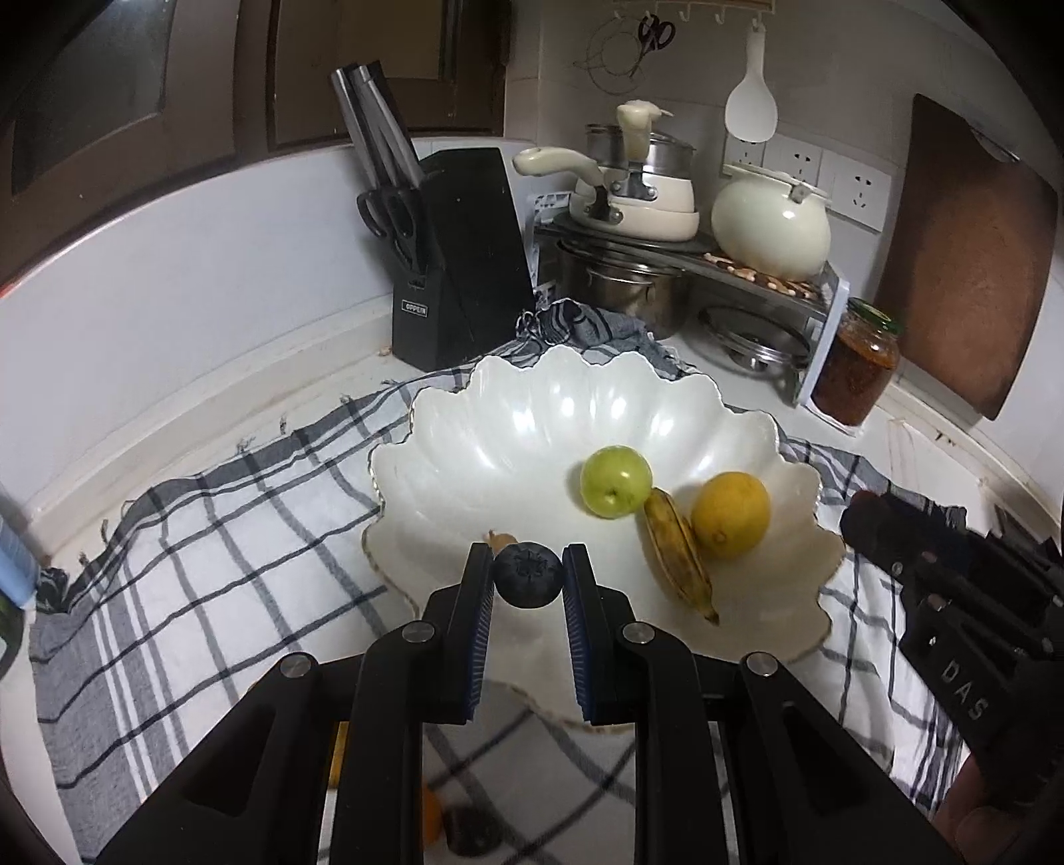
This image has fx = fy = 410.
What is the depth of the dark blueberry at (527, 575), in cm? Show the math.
Physical size ≈ 2.0 cm
Opposite edges: (527, 541), (527, 607)
Apparent size = 607 - 541 = 66 px
Distance = focal length * physical size / apparent size = 410 * 2.0 / 66 = 12.4 cm
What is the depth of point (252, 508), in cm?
26.9
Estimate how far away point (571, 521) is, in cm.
27.5
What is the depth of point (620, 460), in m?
0.255
